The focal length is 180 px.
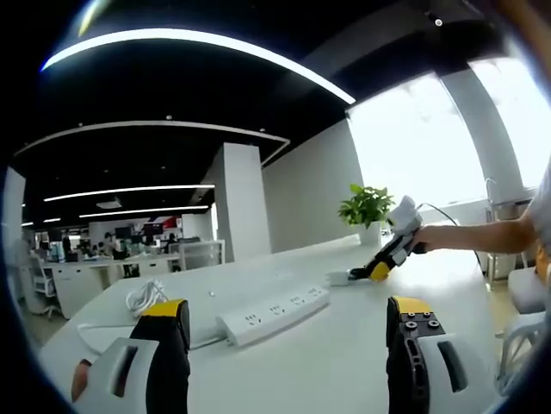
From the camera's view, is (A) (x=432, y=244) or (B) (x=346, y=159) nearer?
(A) (x=432, y=244)

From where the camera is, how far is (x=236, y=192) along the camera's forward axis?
288.7cm

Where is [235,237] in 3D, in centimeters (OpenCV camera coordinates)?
(-76.4, 30.4, 277.8)

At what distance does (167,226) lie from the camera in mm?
4461

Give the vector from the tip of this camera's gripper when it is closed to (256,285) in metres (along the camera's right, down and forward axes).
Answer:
(-0.081, 0.153, 0.402)

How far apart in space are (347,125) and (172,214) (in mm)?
5263

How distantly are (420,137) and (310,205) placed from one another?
2.164 metres

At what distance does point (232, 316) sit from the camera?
0.245 metres

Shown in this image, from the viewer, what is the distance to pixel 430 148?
1590mm

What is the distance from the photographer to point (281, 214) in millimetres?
3890

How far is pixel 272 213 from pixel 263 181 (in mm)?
833

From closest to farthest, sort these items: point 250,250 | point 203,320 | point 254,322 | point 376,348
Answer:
1. point 376,348
2. point 254,322
3. point 203,320
4. point 250,250

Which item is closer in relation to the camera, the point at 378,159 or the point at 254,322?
the point at 254,322

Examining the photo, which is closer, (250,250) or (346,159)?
(346,159)

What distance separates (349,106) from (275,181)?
7.311 feet

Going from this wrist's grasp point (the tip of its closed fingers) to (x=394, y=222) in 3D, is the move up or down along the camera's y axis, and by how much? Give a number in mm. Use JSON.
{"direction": "up", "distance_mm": 42}

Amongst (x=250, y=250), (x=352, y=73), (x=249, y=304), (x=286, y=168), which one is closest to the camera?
(x=249, y=304)

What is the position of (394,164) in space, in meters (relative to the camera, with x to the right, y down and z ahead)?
(1.474, -0.718, 2.036)

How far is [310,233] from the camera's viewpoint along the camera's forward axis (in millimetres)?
3262

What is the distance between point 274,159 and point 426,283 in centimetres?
402.4

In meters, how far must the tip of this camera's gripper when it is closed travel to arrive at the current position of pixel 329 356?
0.128

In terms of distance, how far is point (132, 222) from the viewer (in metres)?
3.907

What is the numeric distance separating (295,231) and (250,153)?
1728mm

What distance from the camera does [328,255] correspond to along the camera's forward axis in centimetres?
87.2

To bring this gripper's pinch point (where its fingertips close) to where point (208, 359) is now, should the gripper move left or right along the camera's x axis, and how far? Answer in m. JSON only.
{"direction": "left", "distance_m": 0.094}

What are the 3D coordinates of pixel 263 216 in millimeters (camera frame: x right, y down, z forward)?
(-365, -36, 3118)

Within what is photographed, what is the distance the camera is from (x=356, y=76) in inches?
68.99
